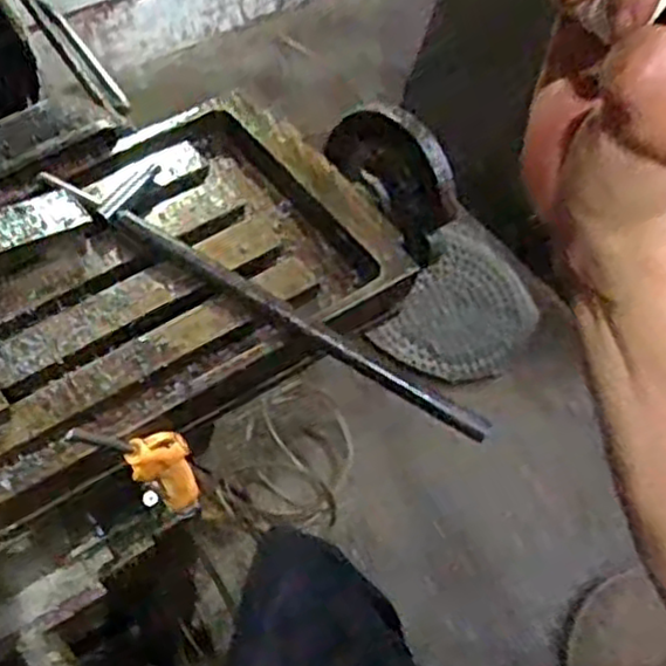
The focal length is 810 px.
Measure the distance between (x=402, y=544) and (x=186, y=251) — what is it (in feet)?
3.686

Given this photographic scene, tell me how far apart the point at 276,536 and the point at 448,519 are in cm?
89.2

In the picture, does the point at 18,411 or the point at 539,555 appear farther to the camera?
the point at 539,555

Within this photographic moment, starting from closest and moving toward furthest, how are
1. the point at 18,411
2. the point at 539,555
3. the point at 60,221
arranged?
1. the point at 18,411
2. the point at 60,221
3. the point at 539,555

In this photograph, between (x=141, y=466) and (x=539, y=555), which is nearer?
(x=141, y=466)

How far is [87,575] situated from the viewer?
62.9 centimetres

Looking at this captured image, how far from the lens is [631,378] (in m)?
0.371

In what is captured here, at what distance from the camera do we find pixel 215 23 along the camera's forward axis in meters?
2.207

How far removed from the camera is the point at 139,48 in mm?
2096

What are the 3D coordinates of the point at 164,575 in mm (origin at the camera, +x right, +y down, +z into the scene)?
(-255, 370, 1174)

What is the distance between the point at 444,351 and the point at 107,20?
1.106m

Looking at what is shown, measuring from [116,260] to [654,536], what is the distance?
15.92 inches

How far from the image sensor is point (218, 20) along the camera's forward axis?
2207mm

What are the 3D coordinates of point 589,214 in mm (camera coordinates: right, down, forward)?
(87, -39, 330)

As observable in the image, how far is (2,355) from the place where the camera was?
53.9cm

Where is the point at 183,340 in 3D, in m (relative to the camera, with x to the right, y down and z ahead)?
(-0.110, 0.006, 0.586)

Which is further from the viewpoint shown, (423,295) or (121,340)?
(423,295)

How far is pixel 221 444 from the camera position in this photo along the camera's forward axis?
149.5 centimetres

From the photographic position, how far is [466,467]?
1.647 metres

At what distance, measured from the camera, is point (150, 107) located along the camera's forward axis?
2.222 m

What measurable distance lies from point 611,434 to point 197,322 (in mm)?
309

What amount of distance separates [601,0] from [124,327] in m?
0.370

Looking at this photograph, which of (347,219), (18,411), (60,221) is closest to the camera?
(18,411)
